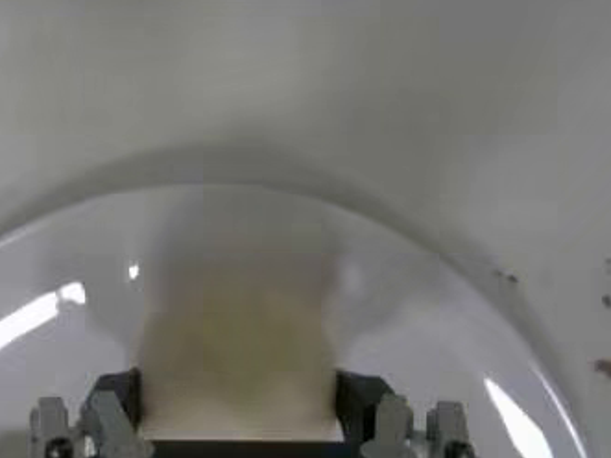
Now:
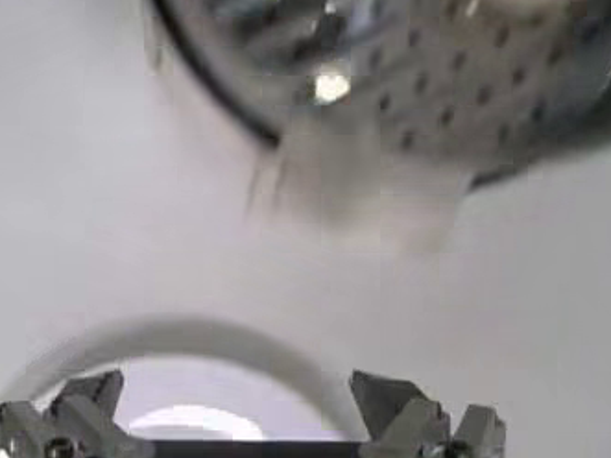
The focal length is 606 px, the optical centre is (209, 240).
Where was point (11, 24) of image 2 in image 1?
out of view
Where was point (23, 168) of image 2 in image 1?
out of view
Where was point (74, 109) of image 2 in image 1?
out of view
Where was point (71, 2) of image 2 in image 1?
out of view
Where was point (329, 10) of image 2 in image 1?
out of view
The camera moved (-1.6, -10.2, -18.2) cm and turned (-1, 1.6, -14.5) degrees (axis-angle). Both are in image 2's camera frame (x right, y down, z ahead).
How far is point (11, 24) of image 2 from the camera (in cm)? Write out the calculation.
In image 1: out of view, so can't triangulate
Estimated depth ≈ 44.2 cm
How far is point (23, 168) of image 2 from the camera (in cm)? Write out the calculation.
In image 1: out of view, so can't triangulate
Estimated depth ≈ 43.6 cm
